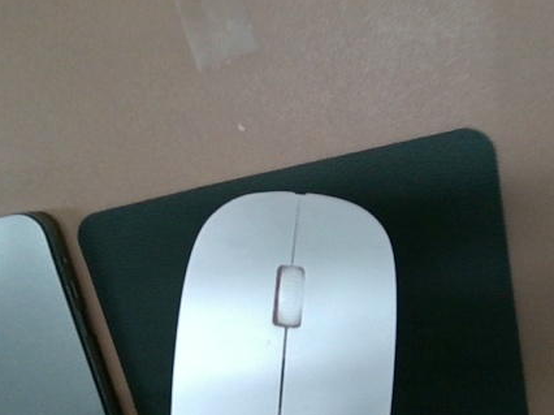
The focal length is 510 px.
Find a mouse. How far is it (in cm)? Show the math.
Location: (281, 403)
Edges: (173, 375), (391, 392)
Size in pixels = sqrt((391 - 173)^2 + (392 - 375)^2) = 219 px
Real size: about 5.6 cm
Distance from the camera = focal length * real size / size in pixels = 510 * 5.6 / 219 = 13.0 cm
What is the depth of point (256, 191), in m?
0.186
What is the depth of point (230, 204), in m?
0.136
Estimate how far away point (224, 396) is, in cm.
12.9
